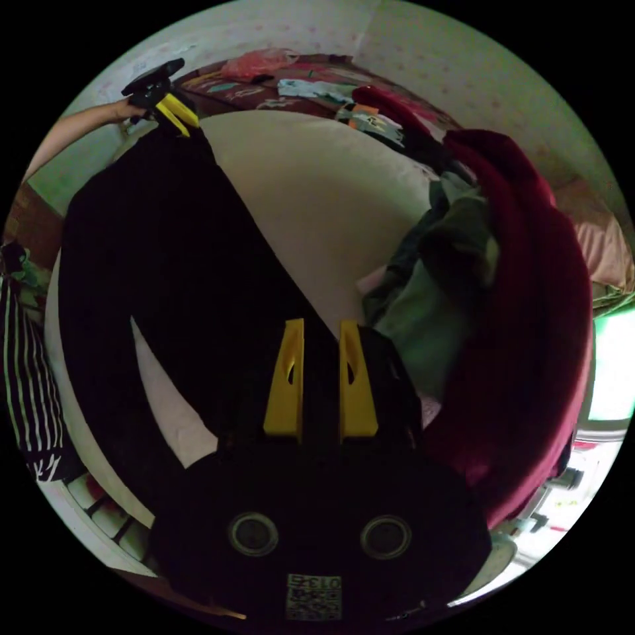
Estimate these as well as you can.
point column 219, row 172 depth value (centimeters)	32.0
point column 239, row 202 camera distance (centimeters)	32.0
point column 202, row 175 depth from viewpoint (centimeters)	30.4
point column 202, row 175 ↔ point column 219, row 172 distance (centimeters)	4.5
